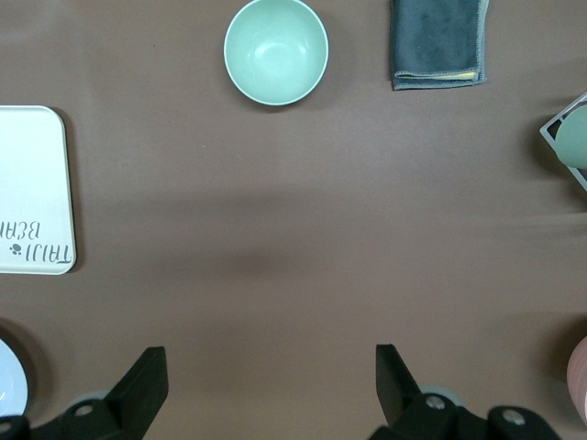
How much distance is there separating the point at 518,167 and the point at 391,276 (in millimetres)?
240

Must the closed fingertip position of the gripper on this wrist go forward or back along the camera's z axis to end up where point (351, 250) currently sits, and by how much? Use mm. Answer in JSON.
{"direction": "forward", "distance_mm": 377}

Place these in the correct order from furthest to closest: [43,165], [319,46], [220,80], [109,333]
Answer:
[109,333], [43,165], [220,80], [319,46]

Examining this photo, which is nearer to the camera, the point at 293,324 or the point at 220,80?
the point at 220,80

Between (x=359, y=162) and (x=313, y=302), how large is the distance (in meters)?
0.226

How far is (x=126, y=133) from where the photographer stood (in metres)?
0.540

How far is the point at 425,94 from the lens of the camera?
49.8cm

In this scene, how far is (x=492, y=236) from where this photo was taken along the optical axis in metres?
0.522

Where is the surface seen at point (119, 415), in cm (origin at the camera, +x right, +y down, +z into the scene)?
(-5.5, 6.1, 11.1)

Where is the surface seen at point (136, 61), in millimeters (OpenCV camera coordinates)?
(-236, -237, 521)

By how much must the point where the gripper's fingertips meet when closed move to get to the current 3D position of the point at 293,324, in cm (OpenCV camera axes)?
(0.8, 10.4, 40.4)

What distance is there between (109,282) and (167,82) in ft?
1.097

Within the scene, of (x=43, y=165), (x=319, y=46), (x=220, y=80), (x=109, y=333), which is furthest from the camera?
(x=109, y=333)

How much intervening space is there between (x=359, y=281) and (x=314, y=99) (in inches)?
11.06

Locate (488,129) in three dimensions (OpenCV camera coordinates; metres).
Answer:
(0.273, -0.130, 0.499)

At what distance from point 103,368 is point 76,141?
0.383 meters

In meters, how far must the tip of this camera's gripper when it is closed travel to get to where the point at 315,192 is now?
0.384

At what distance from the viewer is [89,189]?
0.558 m

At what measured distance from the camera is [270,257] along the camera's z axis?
55.3 cm

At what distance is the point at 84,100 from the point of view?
1.760 feet

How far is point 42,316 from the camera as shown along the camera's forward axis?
60.1cm

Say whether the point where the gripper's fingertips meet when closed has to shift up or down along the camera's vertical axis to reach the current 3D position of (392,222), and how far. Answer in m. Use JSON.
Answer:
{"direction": "up", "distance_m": 0.059}

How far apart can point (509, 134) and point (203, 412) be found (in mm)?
654

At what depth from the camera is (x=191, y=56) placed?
1.686ft

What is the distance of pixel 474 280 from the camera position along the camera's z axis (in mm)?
534

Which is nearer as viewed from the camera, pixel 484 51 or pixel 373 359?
pixel 484 51
